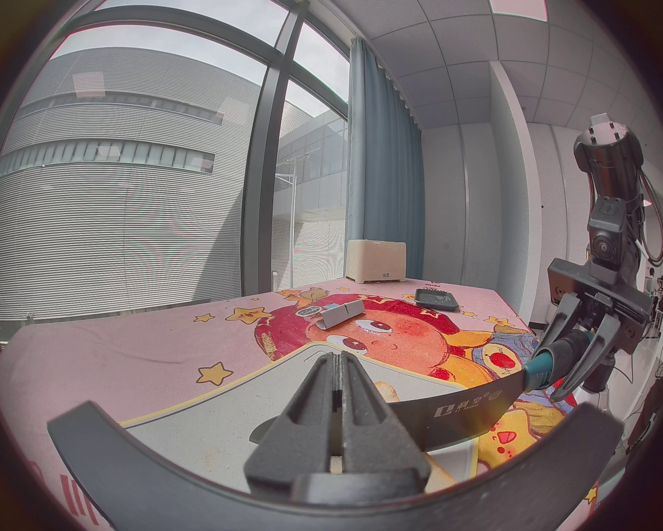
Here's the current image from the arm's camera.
Check: the point at 359,211 nearer than 20 inches to camera? True or false?
Answer: False.
The point at 359,211 to the point at 379,127, how far in inches? Just the number.
Answer: 25.5
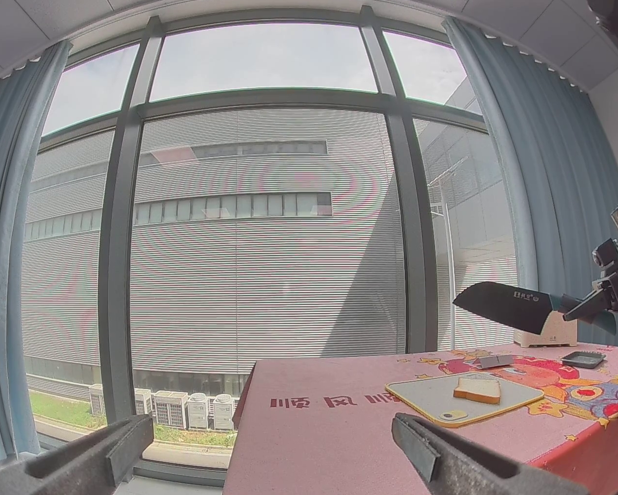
Check: the point at 161,397 nearer than 20 inches to camera? True or false?
Answer: False.
The point at 244,140 to the point at 177,85, how far in inches? Just the number.
Answer: 23.6
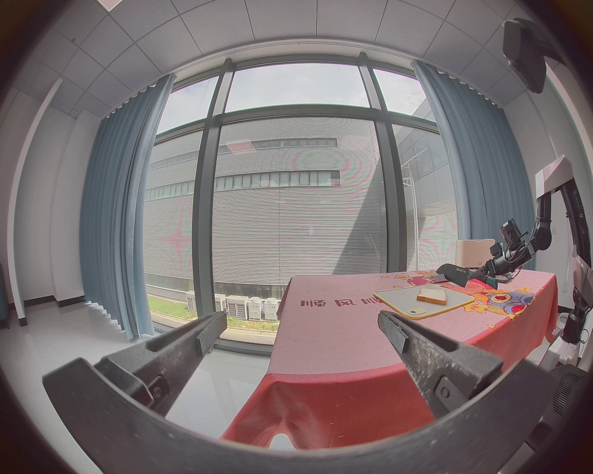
Check: the point at 198,269 nearer than 30 inches to camera? True or false?
Answer: False.
The point at 426,283 to the point at 154,262, how far in inches? Just the number.
Answer: 78.7
